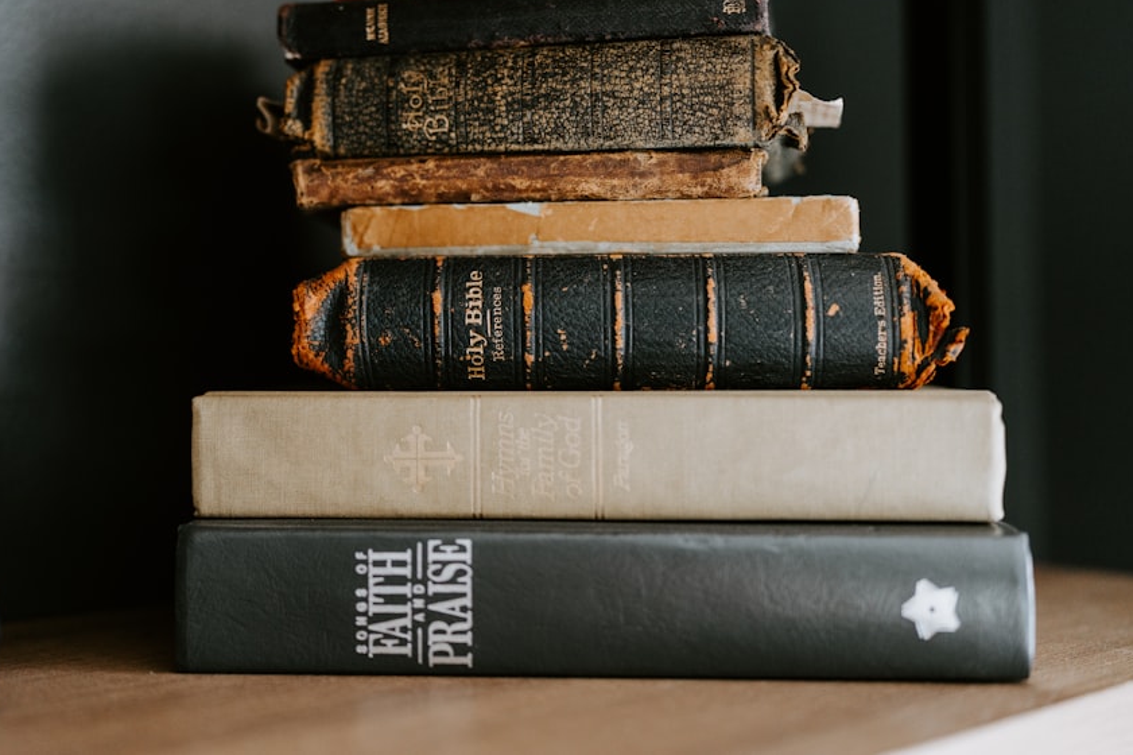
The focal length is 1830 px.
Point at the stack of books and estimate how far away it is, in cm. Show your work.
Pixel: (594, 353)
Edge pixels: (284, 10), (884, 677)
Apparent size = sqrt((884 - 284)^2 + (677 - 10)^2) = 897 px
Physical size ≈ 24.9 cm
Distance = focal length * physical size / apparent size = 1830 * 24.9 / 897 = 50.8 cm
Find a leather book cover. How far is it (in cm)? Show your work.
Pixel: (606, 600)
Edge pixels: (182, 593), (1031, 600)
Apparent size = sqrt((1031 - 182)^2 + (600 - 593)^2) = 849 px
Physical size ≈ 22.5 cm
Distance = focal length * physical size / apparent size = 1830 * 22.5 / 849 = 48.5 cm
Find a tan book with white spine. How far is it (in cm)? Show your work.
Pixel: (596, 455)
Edge pixels: (191, 455), (1000, 455)
Apparent size = 1000 - 191 = 809 px
Physical size ≈ 21.8 cm
Distance = focal length * physical size / apparent size = 1830 * 21.8 / 809 = 49.3 cm
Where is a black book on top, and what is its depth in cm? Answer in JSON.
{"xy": [527, 15], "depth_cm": 53.7}
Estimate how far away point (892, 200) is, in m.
0.73
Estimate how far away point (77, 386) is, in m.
0.59
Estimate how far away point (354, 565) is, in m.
0.49
